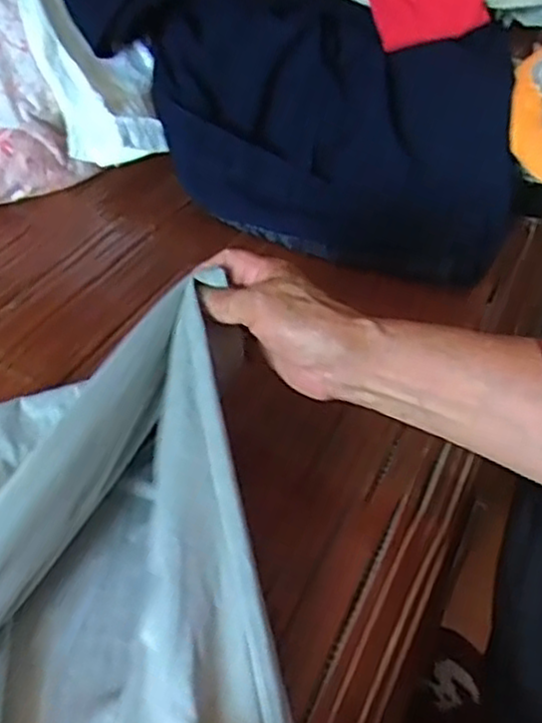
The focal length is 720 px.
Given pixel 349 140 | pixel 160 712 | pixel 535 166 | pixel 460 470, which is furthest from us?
pixel 349 140

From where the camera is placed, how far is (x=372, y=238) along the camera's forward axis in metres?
0.72

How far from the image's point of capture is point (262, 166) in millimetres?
719

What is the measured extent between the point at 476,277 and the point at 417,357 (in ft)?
1.19

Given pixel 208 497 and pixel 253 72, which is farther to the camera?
pixel 253 72

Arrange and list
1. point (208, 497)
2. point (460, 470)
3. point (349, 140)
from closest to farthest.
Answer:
1. point (208, 497)
2. point (460, 470)
3. point (349, 140)

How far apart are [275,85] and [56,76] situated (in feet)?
0.72

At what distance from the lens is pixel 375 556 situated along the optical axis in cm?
52.7

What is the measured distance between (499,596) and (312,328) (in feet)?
0.73

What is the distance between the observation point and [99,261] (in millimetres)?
688

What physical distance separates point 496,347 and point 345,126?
0.40 meters

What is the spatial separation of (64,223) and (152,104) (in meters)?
0.15

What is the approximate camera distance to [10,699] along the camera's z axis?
410mm

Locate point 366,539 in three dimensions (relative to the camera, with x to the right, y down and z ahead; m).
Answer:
(0.068, 0.128, 0.534)

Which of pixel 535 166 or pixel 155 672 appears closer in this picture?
pixel 155 672

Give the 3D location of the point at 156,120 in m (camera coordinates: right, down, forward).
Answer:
(-0.115, -0.242, 0.711)

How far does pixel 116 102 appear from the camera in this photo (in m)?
0.69

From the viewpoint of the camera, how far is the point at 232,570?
0.41 meters

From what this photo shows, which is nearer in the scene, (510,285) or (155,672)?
(155,672)

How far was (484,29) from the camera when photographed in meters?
0.70

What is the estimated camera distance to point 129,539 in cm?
47.4

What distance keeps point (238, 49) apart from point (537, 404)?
0.49m

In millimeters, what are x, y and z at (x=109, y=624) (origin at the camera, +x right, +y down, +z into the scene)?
(-96, 156, 437)
